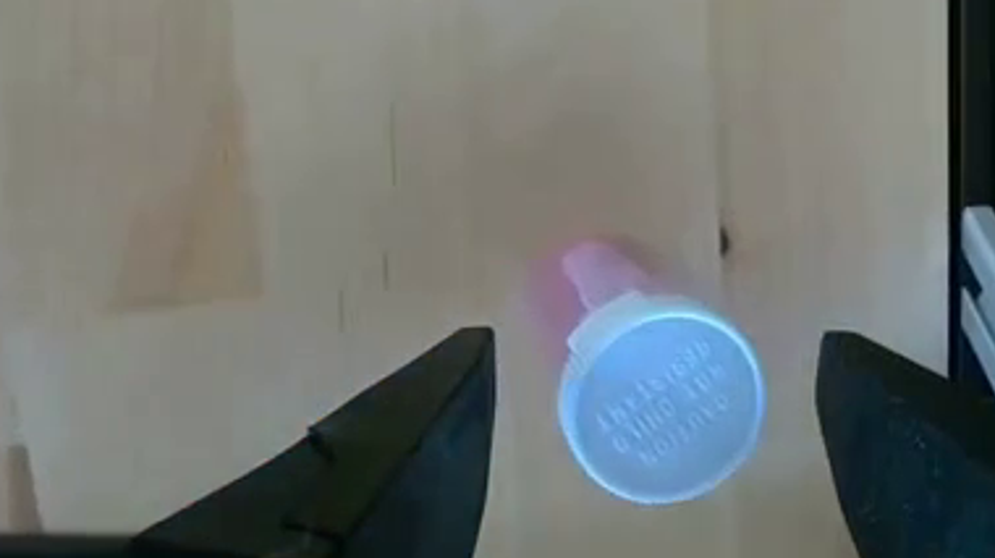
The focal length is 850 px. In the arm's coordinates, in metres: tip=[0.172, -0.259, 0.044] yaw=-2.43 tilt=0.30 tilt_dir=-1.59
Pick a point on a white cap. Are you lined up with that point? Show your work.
White cap: at (661, 389)
Going straight down, the gripper lands at: (660, 360)
Gap right in the picture ≈ 0.000 m
Gap up in the picture ≈ -0.004 m
Picture right, in the arm's axes = (cos(yaw), sin(yaw)) = (cos(-2.43), sin(-2.43)) = (-0.757, -0.653)
Picture up, in the arm's axes = (-sin(yaw), cos(yaw)) = (0.653, -0.757)
Move = gap right · picture right + gap up · picture up = 0.000 · (-0.757, -0.653) + (-0.004) · (0.653, -0.757) = (-0.003, 0.003) m
Goal = tip + move = (0.172, -0.259) + (-0.003, 0.003) = (0.169, -0.256) m
Distance to move = √((-0.003)² + 0.003²) = 0.004 m
Lined up (within 0.02 m)? 0.004 < 0.02, so yes
